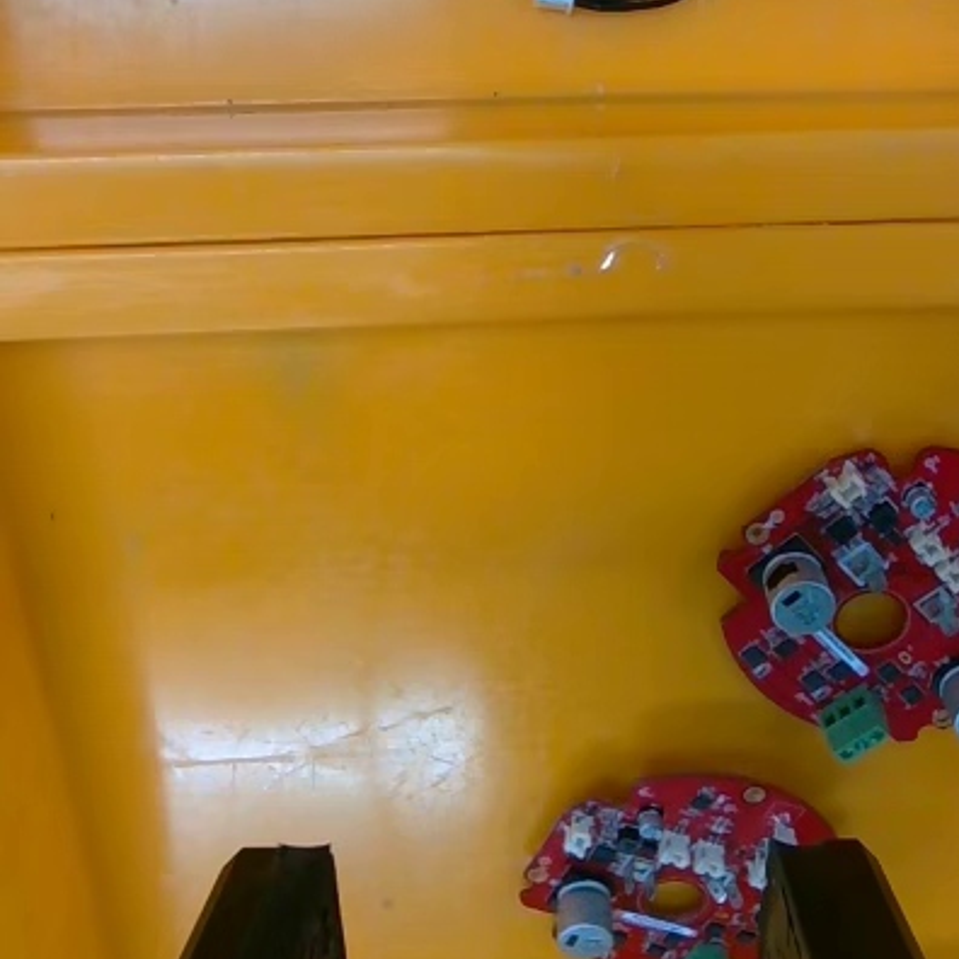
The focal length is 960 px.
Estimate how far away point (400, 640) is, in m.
0.257
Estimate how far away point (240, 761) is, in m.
0.267
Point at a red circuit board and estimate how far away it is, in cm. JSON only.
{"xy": [732, 831], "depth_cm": 26.8}
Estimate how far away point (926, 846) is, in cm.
29.4
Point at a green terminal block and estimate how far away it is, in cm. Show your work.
Location: (853, 725)
Edges: (826, 738), (882, 710)
Span in the image = sqrt((882 - 826)^2 + (738 - 710)^2) = 63 px
Real span: about 1.8 cm
Distance from the camera = focal length * real span / span in the image = 960 * 1.8 / 63 = 27.4 cm
